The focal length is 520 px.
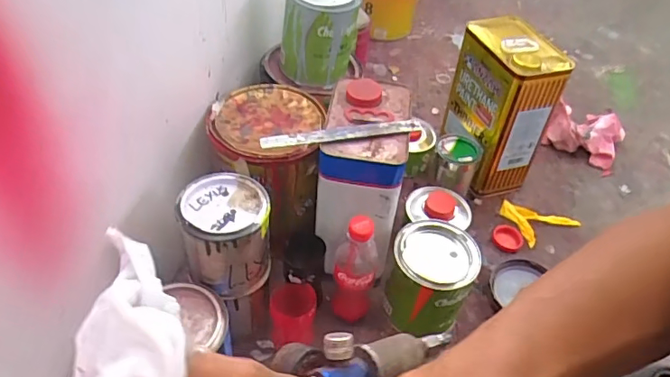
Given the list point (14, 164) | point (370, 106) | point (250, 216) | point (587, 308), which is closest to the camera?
point (587, 308)

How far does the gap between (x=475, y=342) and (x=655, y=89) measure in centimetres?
116.7

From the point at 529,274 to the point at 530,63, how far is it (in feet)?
1.019

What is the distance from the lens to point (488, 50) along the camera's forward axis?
2.746 ft

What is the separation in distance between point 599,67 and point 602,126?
0.313 meters

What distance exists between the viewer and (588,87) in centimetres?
119.8

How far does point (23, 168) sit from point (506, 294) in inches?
23.55

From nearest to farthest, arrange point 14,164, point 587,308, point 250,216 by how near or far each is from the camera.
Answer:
point 587,308 < point 14,164 < point 250,216

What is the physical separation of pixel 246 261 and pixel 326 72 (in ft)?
1.199

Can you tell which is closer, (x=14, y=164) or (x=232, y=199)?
(x=14, y=164)

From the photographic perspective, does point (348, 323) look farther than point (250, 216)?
Yes

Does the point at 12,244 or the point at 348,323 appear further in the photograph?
the point at 348,323

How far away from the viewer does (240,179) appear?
2.029 ft

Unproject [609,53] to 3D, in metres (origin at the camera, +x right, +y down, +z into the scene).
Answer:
(0.678, -0.333, 1.286)

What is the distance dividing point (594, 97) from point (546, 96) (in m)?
0.500

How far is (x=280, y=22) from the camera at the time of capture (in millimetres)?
908

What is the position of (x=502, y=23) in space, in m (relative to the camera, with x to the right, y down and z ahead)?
(0.272, -0.268, 0.847)

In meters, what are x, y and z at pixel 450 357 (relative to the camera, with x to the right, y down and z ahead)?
(0.068, 0.101, 0.310)

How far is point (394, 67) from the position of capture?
1213 mm

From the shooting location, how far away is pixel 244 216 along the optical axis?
58.1cm

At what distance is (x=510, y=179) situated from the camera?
903mm

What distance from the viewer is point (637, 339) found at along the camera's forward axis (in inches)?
12.07

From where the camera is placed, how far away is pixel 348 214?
67.2 centimetres
